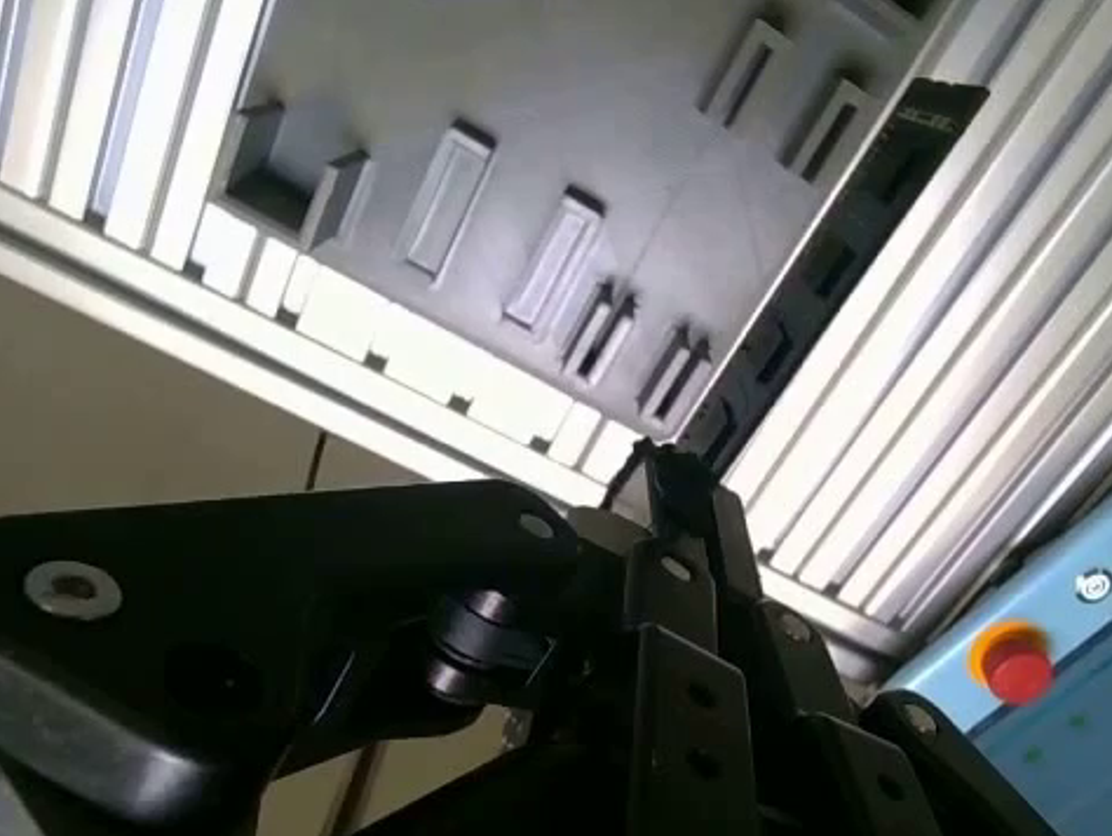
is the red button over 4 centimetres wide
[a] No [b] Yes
a
